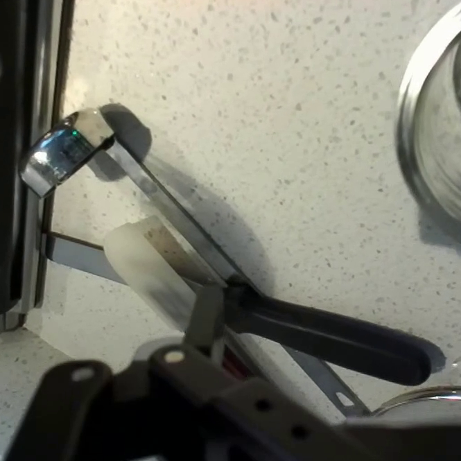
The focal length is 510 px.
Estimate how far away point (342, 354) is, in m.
0.307
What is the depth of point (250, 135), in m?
0.264
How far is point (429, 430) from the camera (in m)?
0.094
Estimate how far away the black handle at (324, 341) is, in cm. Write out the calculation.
Actual size ≈ 2.9 cm
Opposite edges: (320, 358), (333, 313)
Size in the image = √((333 - 320)² + (358 - 313)²) = 47 px
Distance = focal length · actual size / size in the image = 510 · 2.9 / 47 = 31.5 cm
